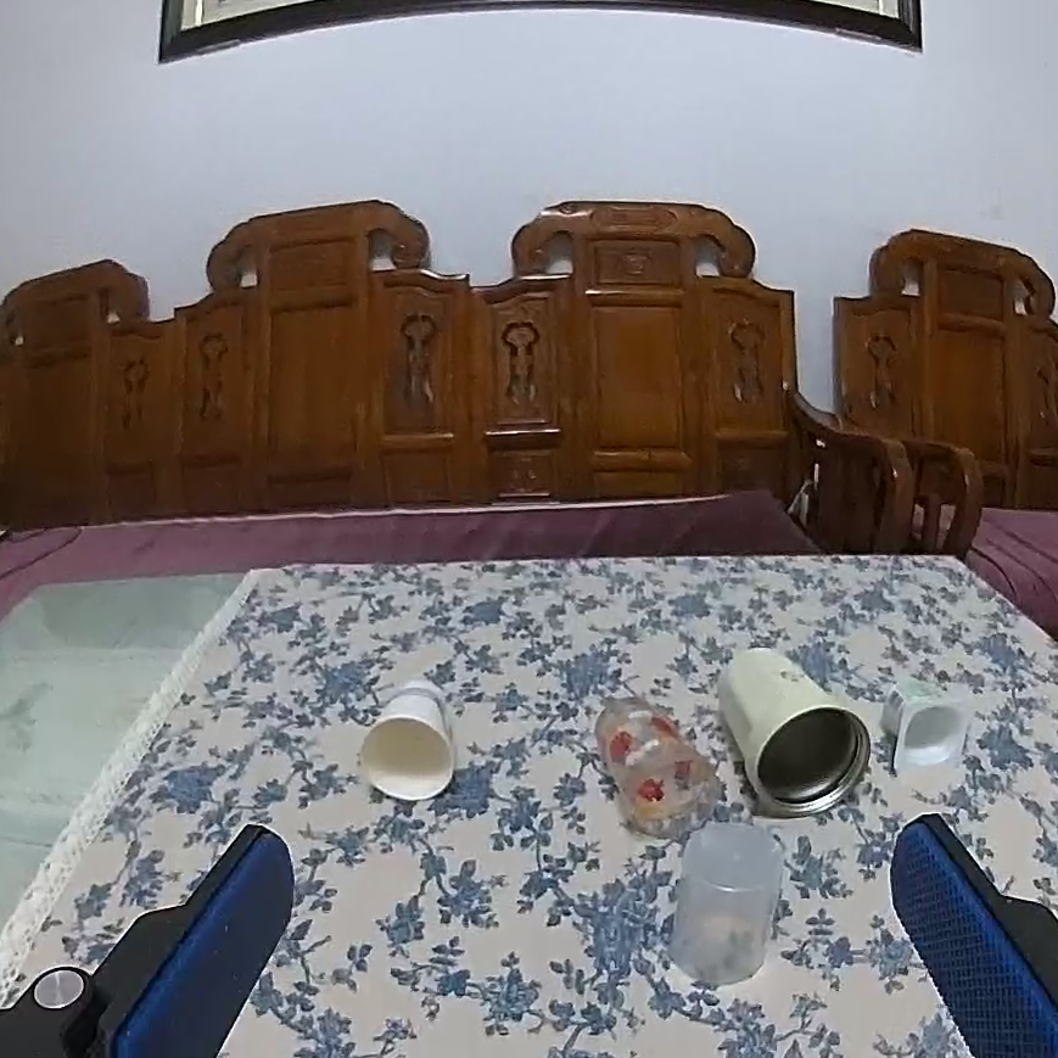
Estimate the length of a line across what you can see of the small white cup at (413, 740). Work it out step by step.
Physical size ≈ 6.5 cm
Edge pixels: (364, 740), (451, 740)
Size in the image = 451 − 364 = 87 px
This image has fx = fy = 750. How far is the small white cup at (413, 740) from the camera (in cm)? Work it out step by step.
Depth = focal length × physical size ÷ size in the image = 750 × 6.5 ÷ 87 = 56.0 cm
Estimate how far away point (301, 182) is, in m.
1.39
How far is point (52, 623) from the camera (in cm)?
81.0
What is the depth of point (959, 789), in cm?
54.7
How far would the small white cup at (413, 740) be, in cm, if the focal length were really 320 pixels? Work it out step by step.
Depth = focal length × physical size ÷ size in the image = 320 × 6.5 ÷ 87 = 23.9 cm
